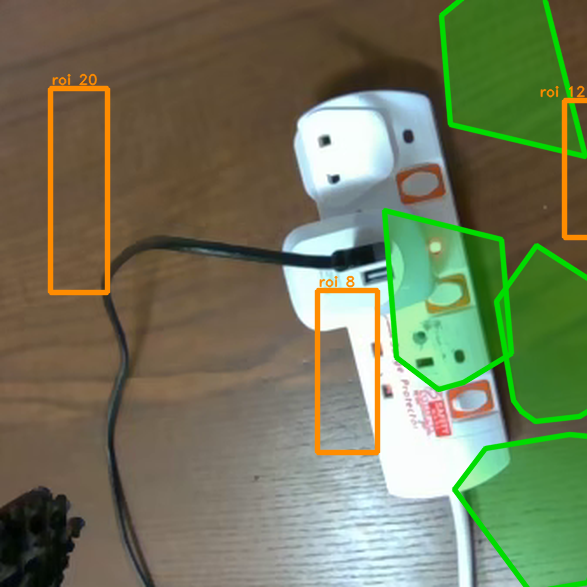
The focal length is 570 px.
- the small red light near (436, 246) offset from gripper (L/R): 2.0 inches right.
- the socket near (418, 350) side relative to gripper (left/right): Right.
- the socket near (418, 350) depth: 11.1 inches.
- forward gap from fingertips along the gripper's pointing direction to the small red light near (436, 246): 7.4 inches.
